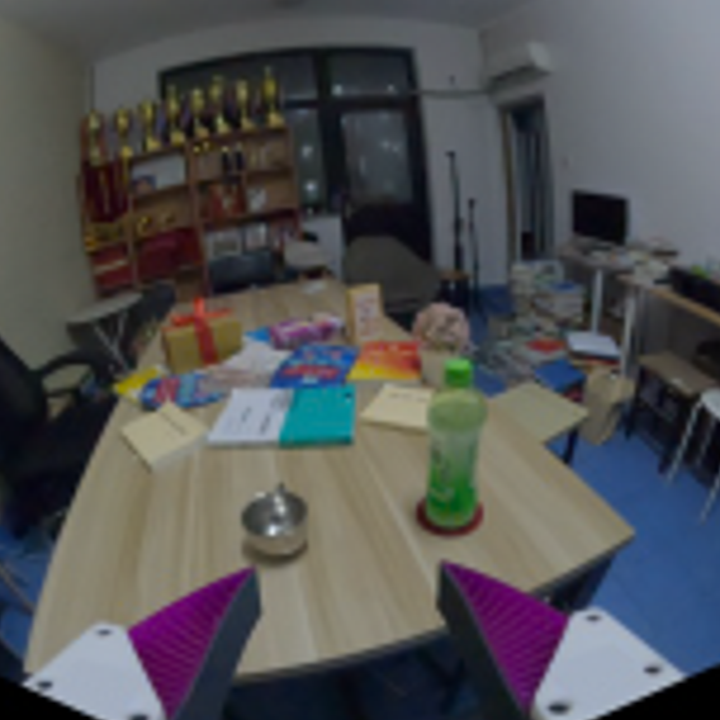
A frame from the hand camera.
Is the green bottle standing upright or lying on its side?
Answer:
The green bottle is standing upright.
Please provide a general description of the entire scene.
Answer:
The photo shows a cluttered room with a blue floor, in which a large wooden table covered with assorted items occupies the centre. Behind it stands a shelving unit topped with a row of golden trophies, beside a dark-framed door and windows. On the right are desks with a dark monitor and piles of books or papers, while two gripper fingers with purple inner surfaces appear in the foreground.
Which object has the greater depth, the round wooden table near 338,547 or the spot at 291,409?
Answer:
The more distant is the spot at 291,409.
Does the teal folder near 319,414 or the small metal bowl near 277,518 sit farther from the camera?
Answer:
My answer is the teal folder.
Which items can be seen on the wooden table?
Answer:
The table holds a green bottle on a red coaster, a small metal bowl, a white and teal book or folder, pale yellow pads, colourful packages, a box with a red ribbon, and a pinkish flower-like object in a pot.
